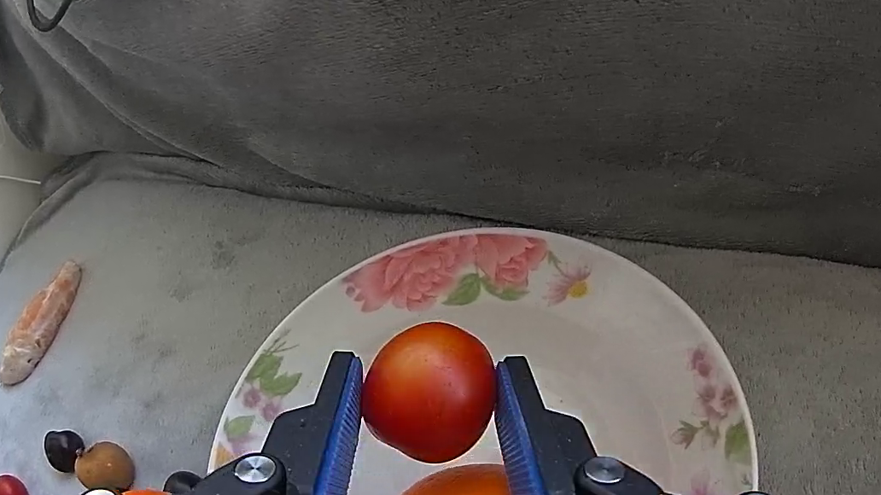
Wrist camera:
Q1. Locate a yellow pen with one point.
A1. Yellow pen not found

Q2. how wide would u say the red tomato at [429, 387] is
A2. About 30mm

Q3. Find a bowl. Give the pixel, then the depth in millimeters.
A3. [633, 296], 164mm

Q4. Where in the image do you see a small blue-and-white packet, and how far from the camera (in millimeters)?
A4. Not in frame

